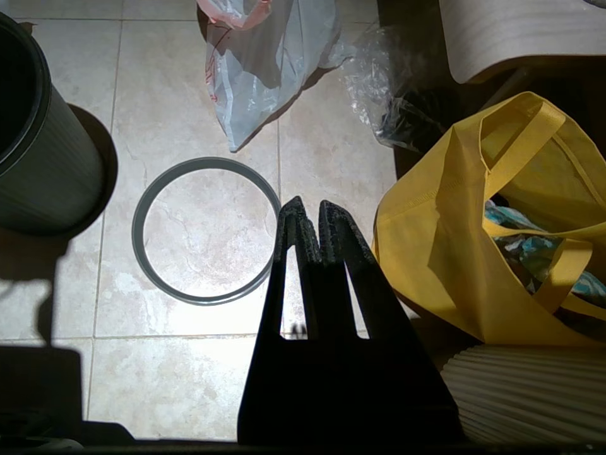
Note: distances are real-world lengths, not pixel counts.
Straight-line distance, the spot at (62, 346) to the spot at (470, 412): 0.597 m.
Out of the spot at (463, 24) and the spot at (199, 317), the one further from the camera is the spot at (199, 317).
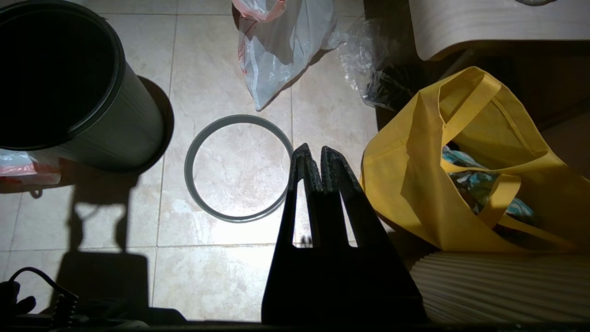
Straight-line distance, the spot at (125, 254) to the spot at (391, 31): 0.823 m.
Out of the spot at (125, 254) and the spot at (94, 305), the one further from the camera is the spot at (125, 254).
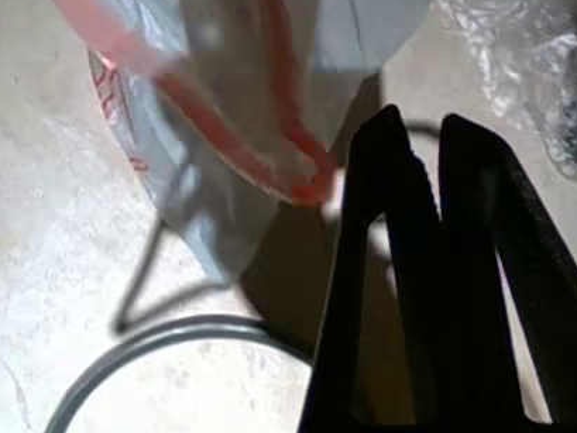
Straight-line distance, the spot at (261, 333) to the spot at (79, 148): 0.186 m.
